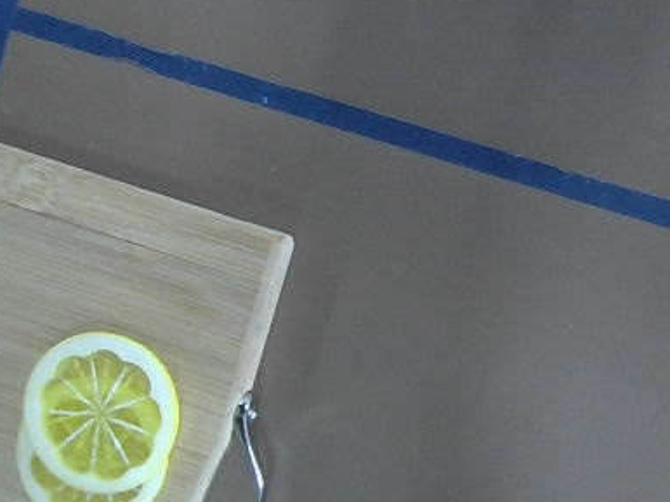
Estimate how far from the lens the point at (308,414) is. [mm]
Somewhere near 320mm.
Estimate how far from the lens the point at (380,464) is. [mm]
Somewhere near 316mm.
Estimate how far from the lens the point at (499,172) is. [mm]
Somewhere near 296mm.
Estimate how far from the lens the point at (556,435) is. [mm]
Somewhere near 302mm.
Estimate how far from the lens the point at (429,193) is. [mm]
Somewhere near 302mm.
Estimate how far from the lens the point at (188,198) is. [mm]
Somewhere near 321mm.
